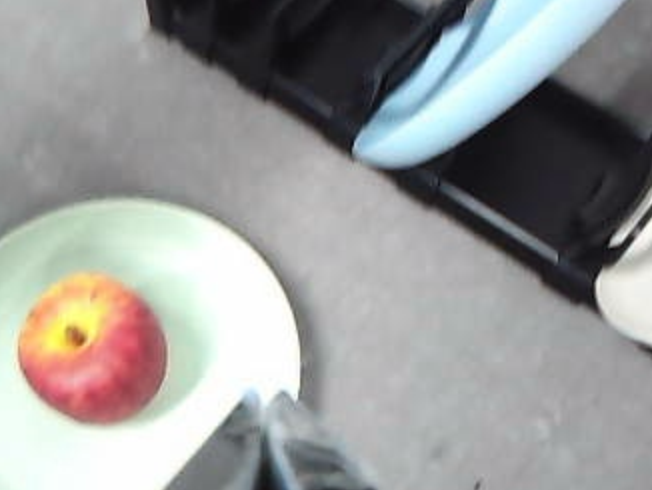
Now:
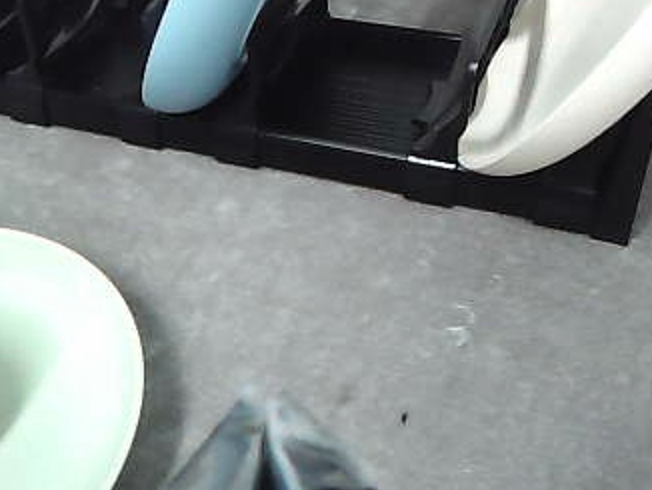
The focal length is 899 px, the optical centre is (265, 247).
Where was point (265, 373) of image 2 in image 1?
[384, 411]
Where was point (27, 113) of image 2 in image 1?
[250, 77]
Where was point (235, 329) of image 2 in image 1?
[372, 361]
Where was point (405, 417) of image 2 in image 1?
[477, 486]
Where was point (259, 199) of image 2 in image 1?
[421, 241]
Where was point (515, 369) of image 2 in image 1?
[574, 474]
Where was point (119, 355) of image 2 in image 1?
[281, 368]
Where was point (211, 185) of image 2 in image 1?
[386, 211]
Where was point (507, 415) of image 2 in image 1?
out of view
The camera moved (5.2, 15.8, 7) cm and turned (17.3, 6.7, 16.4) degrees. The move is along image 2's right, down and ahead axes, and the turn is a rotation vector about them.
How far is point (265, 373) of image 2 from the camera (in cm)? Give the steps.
Same point in image 1: (384, 411)
Lens distortion: small
Corrected for the turn = (384, 411) rotated by (-17.3, -6.7, -16.4) degrees = (372, 679)
Disparity in y = 679 - 373 = 306 px
Pixels from centre = 679 - 247 = 432 px
Depth = (focal length * move down - pixels from centre * move ahead) / disparity = (899 * 15.8 - 432 * 7) / 306 = (14204.2 - 3024) / 306 = 11180.2 / 306 = 36.5 cm
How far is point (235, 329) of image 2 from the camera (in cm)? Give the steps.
Same point in image 1: (372, 361)
Lens distortion: small
Corrected for the turn = (372, 361) rotated by (-17.3, -6.7, -16.4) degrees = (342, 627)
Disparity in y = 627 - 329 = 298 px
Pixels from centre = 627 - 247 = 380 px
Depth = (focal length * move down - pixels from centre * move ahead) / disparity = (899 * 15.8 - 380 * 7) / 298 = (14204.2 - 2660) / 298 = 11544.2 / 298 = 38.7 cm
